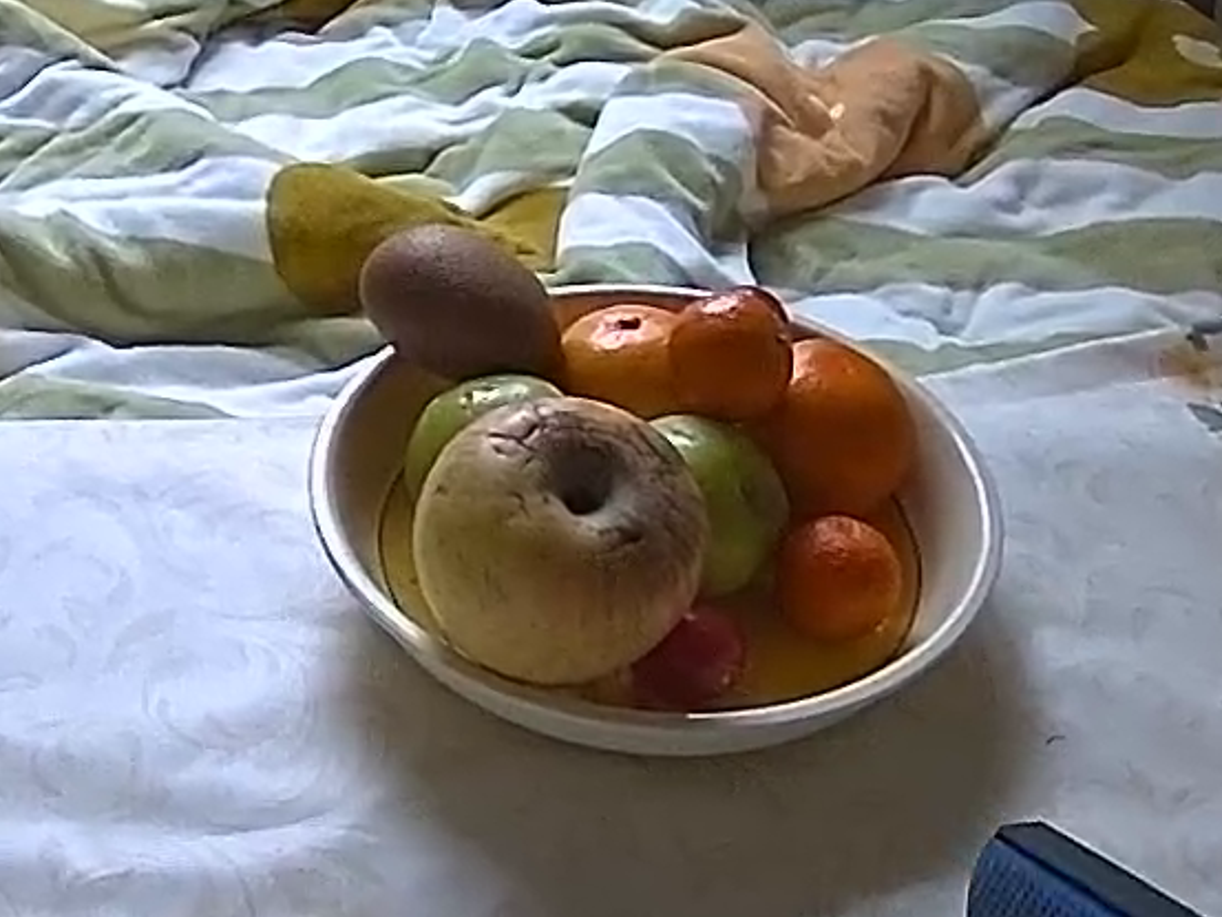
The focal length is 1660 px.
As the image shows it, is the cream bowl at (957, 573) left or right of the large wrinkled tan apple at (560, 540)?
a: left
b: right

b

Fingers open to 9.2 cm. Is the kiwi at (458, 297) too wide for them?
a: No
b: Yes

a

To get the kiwi at (458, 297) over to the cream bowl at (957, 573), would it have to go right or left in the image?
a: right
b: left

a

Does the large wrinkled tan apple at (560, 540) come in narrower than 9.3 cm?
a: Yes
b: No

a

To get to the large wrinkled tan apple at (560, 540), does the kiwi at (458, 297) need to travel up or down in the frame?
a: up
b: down

b

If the robot picked up the cream bowl at (957, 573), which way would it have to carry it in the image to reach the kiwi at (458, 297), down or up?
a: down
b: up

b

